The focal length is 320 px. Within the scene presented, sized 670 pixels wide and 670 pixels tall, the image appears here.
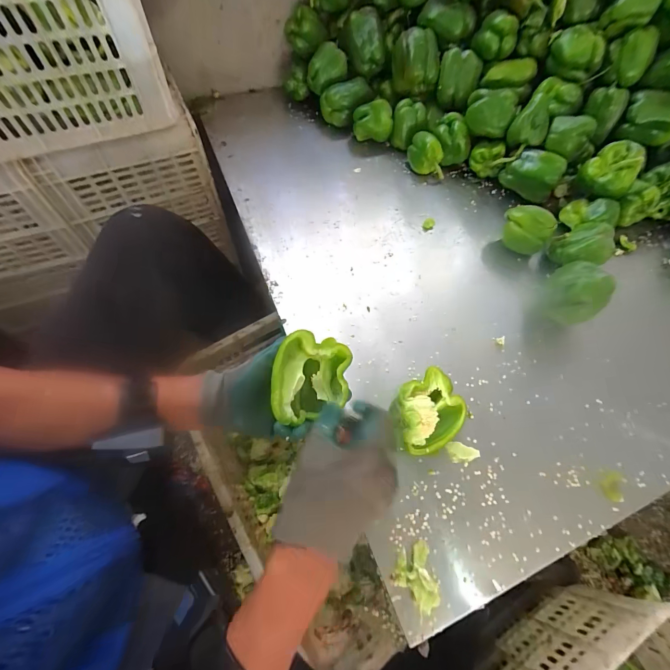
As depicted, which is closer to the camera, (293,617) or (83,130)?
(293,617)

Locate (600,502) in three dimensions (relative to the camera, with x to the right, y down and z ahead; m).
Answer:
(0.339, 0.214, 0.415)

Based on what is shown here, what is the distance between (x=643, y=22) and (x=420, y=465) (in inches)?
36.87

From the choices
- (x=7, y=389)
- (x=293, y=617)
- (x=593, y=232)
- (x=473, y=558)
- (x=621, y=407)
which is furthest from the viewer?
(x=593, y=232)

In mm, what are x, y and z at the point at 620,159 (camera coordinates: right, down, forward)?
(534, -328, 607)

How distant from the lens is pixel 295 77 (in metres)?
0.768

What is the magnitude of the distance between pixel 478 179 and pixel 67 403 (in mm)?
831

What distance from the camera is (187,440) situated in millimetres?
781

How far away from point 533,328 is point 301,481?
457 millimetres

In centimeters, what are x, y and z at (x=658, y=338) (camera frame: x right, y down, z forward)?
(54.7, 0.5, 54.8)

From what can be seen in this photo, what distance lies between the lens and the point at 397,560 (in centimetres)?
37.5

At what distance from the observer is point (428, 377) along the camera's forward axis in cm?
43.3

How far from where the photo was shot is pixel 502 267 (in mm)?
605

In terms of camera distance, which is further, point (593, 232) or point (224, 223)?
point (224, 223)

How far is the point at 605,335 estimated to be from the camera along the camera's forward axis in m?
0.542

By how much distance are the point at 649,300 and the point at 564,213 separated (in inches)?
8.80

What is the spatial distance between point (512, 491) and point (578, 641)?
0.996ft

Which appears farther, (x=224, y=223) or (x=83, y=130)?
(x=224, y=223)

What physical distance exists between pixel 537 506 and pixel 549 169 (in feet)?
2.085

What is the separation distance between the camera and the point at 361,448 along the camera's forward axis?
0.944 feet

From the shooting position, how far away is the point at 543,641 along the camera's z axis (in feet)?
1.727

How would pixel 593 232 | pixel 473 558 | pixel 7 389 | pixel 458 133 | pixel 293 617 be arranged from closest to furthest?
pixel 293 617 → pixel 7 389 → pixel 473 558 → pixel 593 232 → pixel 458 133

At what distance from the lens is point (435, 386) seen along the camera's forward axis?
0.435 meters
